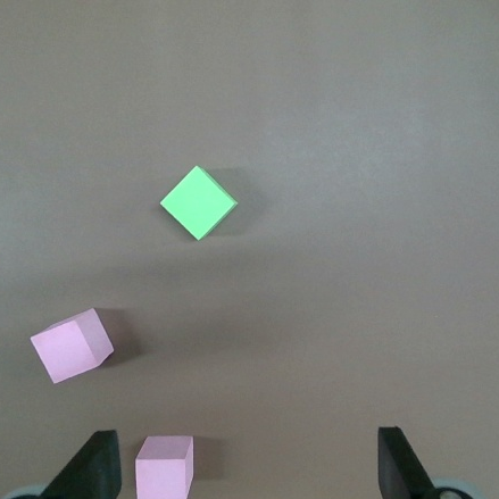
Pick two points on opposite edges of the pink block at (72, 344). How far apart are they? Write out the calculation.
Real size ≈ 6.5 cm
Edge pixels: (61, 322), (85, 371)
Size in pixels = √((85 − 61)² + (371 − 322)²) = 55 px
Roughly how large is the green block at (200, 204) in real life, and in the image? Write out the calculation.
Real size ≈ 6.4 cm
Edge pixels: (179, 183), (219, 223)
Size in pixels = √((219 − 179)² + (223 − 183)²) = 57 px
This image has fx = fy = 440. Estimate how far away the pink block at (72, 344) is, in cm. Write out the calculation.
Distance from the camera = focal length × real size / size in pixels = 440 × 6.5 / 55 = 52.0 cm
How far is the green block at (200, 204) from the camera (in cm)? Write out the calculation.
Distance from the camera = focal length × real size / size in pixels = 440 × 6.4 / 57 = 49.4 cm
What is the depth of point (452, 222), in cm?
56.4
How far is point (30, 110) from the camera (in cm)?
53.4
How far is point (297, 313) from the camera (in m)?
0.580
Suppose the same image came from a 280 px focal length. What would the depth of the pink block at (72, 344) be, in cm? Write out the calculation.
Distance from the camera = focal length × real size / size in pixels = 280 × 6.5 / 55 = 33.1 cm
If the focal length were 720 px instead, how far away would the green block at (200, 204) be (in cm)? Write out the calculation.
Distance from the camera = focal length × real size / size in pixels = 720 × 6.4 / 57 = 80.8 cm
